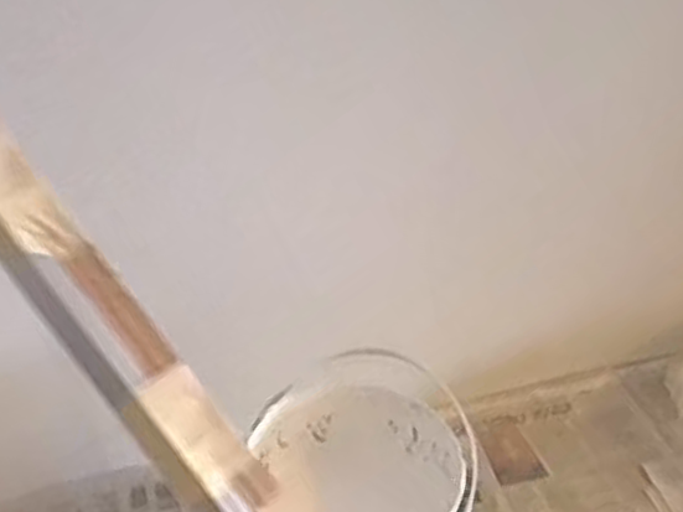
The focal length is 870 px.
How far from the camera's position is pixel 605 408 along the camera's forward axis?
0.986 metres

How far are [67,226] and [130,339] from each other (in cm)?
5.3

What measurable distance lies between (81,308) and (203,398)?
0.192 ft

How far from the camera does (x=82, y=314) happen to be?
1.082ft

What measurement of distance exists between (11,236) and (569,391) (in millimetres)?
787

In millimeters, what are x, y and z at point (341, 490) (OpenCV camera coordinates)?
(-1, 206, 754)

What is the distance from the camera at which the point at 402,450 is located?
0.747m

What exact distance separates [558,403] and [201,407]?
730mm

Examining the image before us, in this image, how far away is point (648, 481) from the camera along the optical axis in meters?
0.908

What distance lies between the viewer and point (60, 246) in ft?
1.109

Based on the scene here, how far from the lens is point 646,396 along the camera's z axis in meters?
0.984

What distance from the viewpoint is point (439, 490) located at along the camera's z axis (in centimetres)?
74.3

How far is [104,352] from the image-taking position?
0.326 meters

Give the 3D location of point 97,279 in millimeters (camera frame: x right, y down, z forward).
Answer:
(-96, 10, 338)

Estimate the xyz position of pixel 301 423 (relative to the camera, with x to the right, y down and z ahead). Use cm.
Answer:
(-3.5, 14.6, 74.9)

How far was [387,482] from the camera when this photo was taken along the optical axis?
75.3 cm
